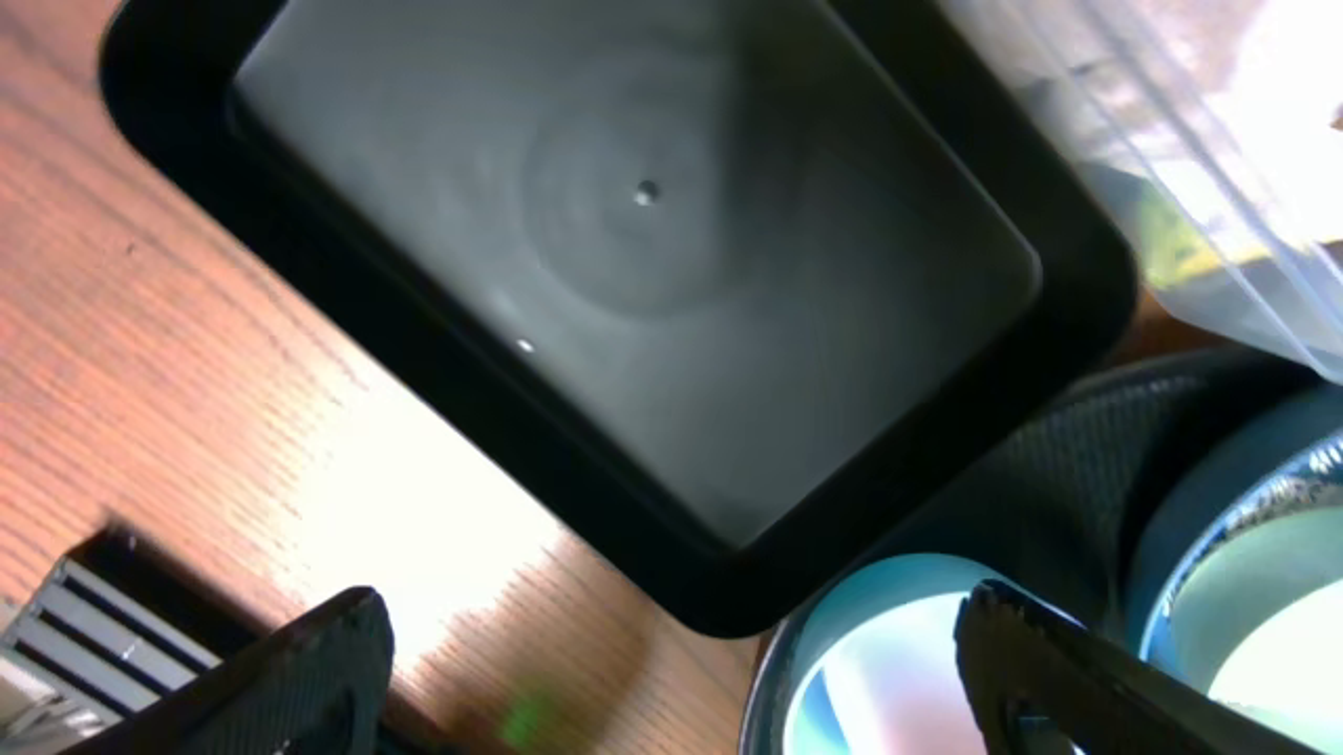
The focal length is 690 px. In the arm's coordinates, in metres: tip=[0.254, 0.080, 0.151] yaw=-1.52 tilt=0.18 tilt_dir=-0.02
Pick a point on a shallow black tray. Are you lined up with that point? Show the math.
Shallow black tray: at (729, 584)
Spot straight below the gripper: (669, 352)
Offset right in the picture ≈ 0.024 m
Offset up in the picture ≈ -0.089 m
Picture right, in the arm's axes = (cos(yaw), sin(yaw)) = (cos(-1.52), sin(-1.52)) = (0.051, -0.999)
Picture up, in the arm's axes = (-sin(yaw), cos(yaw)) = (0.999, 0.051)
Move = offset right * picture right + offset up * picture up = 0.024 * (0.051, -0.999) + (-0.089) * (0.999, 0.051) = (-0.088, -0.029) m
Target = tip + move = (0.254, 0.080) + (-0.088, -0.029) = (0.166, 0.051) m
Length of the move = sqrt((-0.088)^2 + (-0.029)^2) = 0.093 m
Lined up (within 0.02 m)? 0.093 >= 0.02, so no
